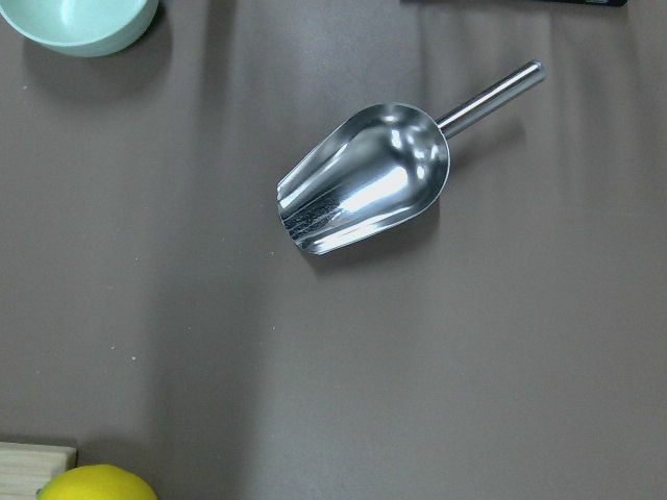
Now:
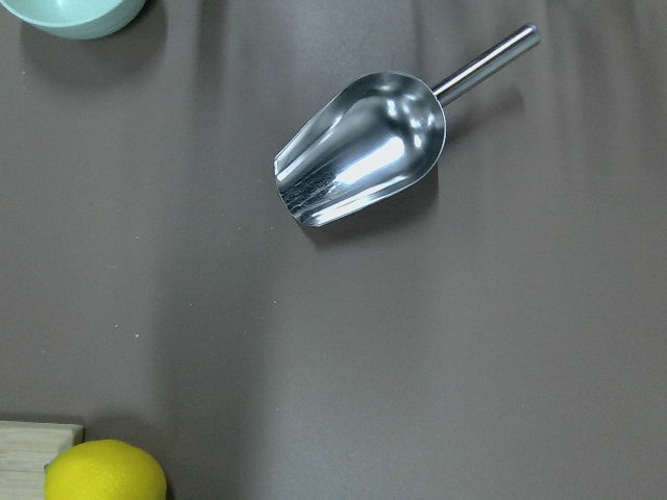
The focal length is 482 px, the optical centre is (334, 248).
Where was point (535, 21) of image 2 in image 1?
[540, 56]
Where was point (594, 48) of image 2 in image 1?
[596, 83]
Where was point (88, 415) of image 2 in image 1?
[81, 437]
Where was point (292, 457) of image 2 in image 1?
[287, 485]
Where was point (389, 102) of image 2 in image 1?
[393, 132]
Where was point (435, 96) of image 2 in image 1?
[439, 129]
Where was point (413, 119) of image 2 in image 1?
[416, 150]
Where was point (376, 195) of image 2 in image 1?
[379, 224]
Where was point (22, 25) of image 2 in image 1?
[25, 42]
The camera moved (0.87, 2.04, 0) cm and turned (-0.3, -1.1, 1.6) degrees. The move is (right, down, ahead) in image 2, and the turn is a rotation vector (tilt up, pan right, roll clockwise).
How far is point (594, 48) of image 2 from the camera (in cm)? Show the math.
Match in image 1: (596, 83)
Lens distortion: small
Without the rotation = (596, 83) rotated by (0.3, 1.1, -1.6) degrees = (604, 71)
Shift in y = 71 − 48 = 23 px
Pixels from centre = 71 − 248 = -177 px
Depth = (focal length × move down − pixels from centre × move ahead) / shift = (482 × 2.04 − (-177) × 0) / 23 = (983.28 − 0) / 23 = 983.28 / 23 = 42.8 cm
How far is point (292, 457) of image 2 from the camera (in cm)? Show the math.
Match in image 1: (287, 485)
Lens distortion: small
Without the rotation = (287, 485) rotated by (0.3, 1.1, -1.6) degrees = (303, 483)
Shift in y = 483 − 457 = 26 px
Pixels from centre = 483 − 248 = 235 px
Depth = (focal length × move down − pixels from centre × move ahead) / shift = (482 × 2.04 − 235 × 0) / 26 = (983.28 − 0) / 26 = 983.28 / 26 = 37.8 cm
